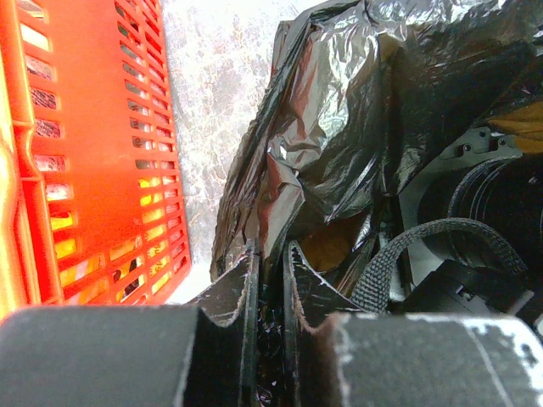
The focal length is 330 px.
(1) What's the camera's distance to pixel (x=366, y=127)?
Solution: Somewhere near 133 mm.
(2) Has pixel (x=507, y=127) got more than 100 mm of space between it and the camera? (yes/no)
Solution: Yes
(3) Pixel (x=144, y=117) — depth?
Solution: 286 mm from the camera.
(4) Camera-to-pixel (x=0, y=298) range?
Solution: Pixel (x=0, y=298) sits about 133 mm away.
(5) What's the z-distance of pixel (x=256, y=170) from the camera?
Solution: Looks like 153 mm.
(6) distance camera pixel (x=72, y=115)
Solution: 192 mm or so.
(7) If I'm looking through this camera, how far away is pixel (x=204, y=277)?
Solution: 380 mm, roughly.
